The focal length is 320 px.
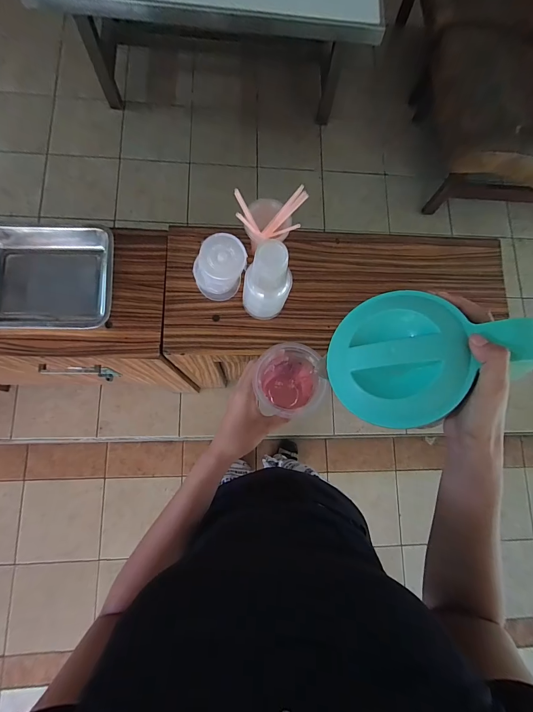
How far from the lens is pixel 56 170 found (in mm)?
1428

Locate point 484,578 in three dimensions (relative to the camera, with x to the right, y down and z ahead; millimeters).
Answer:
(203, 208, 283)

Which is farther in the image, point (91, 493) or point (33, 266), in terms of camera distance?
point (91, 493)

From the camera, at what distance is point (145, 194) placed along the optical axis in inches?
55.98

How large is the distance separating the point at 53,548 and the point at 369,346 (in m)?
1.436

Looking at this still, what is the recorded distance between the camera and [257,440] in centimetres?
37.0

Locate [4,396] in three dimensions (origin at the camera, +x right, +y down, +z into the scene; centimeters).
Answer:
(-92.5, 14.9, 115.8)

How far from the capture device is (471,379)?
246 mm

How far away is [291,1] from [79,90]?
968 mm

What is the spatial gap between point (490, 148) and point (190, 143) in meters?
1.194

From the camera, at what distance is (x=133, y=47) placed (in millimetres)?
1555

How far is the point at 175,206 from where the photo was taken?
140.7 cm

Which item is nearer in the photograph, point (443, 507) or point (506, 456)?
point (443, 507)

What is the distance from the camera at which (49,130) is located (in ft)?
4.843

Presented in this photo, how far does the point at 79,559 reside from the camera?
1177mm

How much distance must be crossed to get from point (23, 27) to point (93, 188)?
73.8 cm

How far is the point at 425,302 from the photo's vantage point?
10.69 inches

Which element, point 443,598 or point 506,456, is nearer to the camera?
point 443,598

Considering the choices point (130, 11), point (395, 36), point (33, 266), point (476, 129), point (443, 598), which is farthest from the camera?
point (395, 36)

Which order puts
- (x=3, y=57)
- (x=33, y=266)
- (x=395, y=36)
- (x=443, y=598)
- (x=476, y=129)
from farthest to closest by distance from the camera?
1. (x=395, y=36)
2. (x=3, y=57)
3. (x=476, y=129)
4. (x=33, y=266)
5. (x=443, y=598)

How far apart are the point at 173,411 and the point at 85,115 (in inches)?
53.85

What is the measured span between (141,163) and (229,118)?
457mm

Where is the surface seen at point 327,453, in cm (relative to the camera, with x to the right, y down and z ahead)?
(25.6, 41.2, 131.3)
